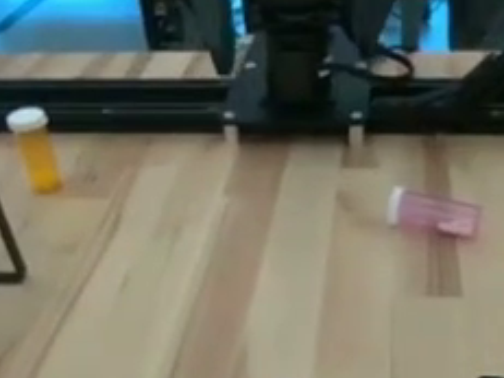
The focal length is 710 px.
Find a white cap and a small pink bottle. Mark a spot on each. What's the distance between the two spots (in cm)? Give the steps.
White cap: pixel (25, 119), depth ≈ 52.3 cm
Small pink bottle: pixel (424, 213), depth ≈ 49.0 cm
Difference in the image plane ≈ 30.0 cm
Depth difference = 52.3 - 49.0 = 3.3 cm
Total distance = √(difference in the image plane² + depth difference²) = √(30.0² + 3.3²) = 30.2 cm
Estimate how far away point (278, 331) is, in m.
0.423
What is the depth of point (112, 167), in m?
0.583
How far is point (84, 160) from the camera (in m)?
0.595
